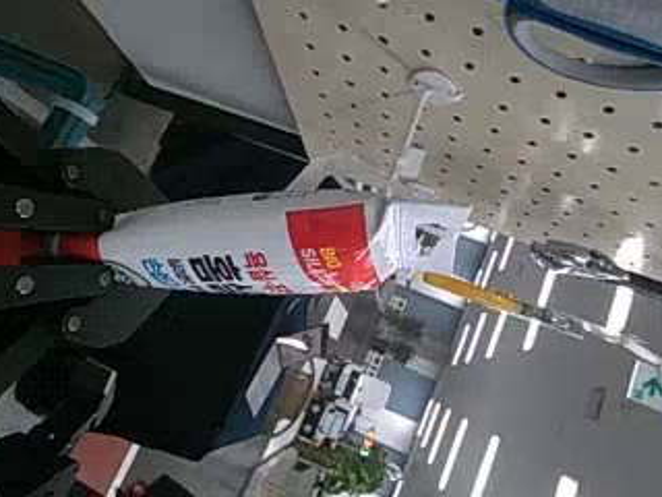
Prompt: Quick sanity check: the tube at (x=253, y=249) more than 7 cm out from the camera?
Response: Yes.

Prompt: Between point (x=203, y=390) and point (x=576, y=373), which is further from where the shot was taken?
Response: point (x=576, y=373)

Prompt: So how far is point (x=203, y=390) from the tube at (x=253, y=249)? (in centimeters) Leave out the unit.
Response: 151.4

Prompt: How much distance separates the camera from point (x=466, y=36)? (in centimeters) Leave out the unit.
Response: 25.4

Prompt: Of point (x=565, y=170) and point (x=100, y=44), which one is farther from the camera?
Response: point (x=100, y=44)

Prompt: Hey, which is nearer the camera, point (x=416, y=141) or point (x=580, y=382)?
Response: point (x=416, y=141)

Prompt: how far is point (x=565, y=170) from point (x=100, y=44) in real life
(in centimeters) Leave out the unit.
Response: 51.6

